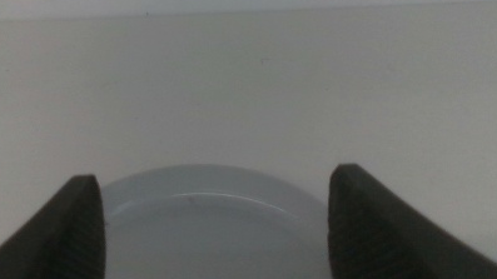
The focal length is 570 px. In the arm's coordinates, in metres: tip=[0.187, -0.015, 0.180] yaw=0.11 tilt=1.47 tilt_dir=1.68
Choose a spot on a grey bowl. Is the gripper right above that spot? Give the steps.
Grey bowl: pixel (202, 217)
Spot straight below the gripper: below the image
Offset right in the image ≈ 0.000 m
Offset up in the image ≈ 0.182 m
Image right, in the arm's axes = (cos(yaw), sin(yaw)) = (cos(0.11), sin(0.11)) = (0.994, 0.110)
Image up, in the arm's axes = (-sin(yaw), cos(yaw)) = (-0.110, 0.994)
Move = offset right · image right + offset up · image up = 0.000 · (0.994, 0.110) + 0.182 · (-0.110, 0.994) = (-0.020, 0.181) m
New position = tip + move = (0.187, -0.015) + (-0.020, 0.181) = (0.167, 0.166) m
Distance to move = √((-0.020)² + 0.181²) = 0.182 m
Lined up (within 0.02 m)? 0.182 ≥ 0.02, so no
